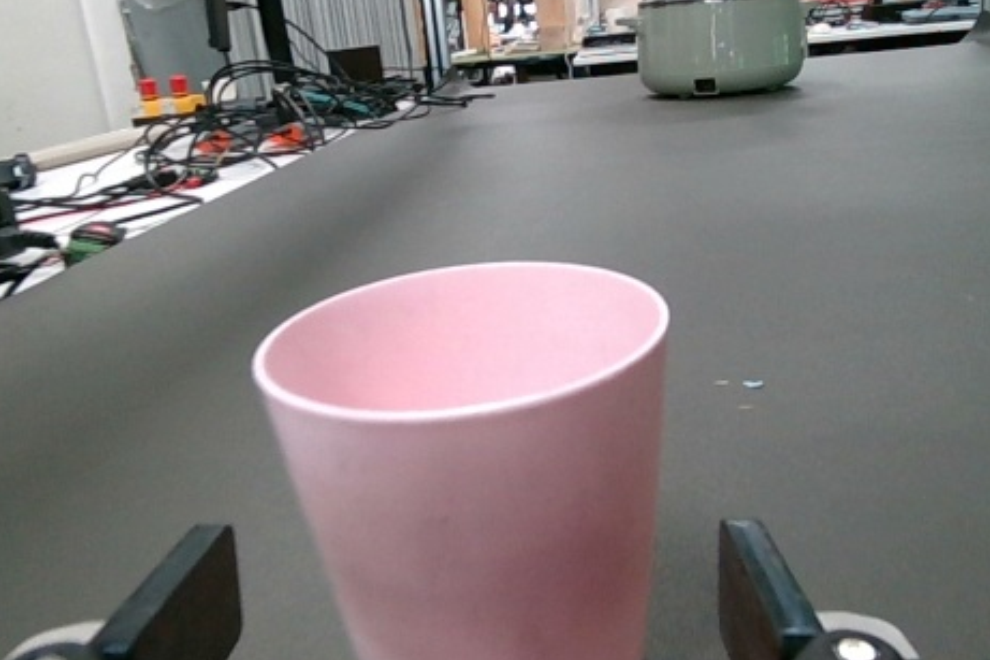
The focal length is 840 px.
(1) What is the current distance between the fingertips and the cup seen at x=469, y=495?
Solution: about 0.048 m
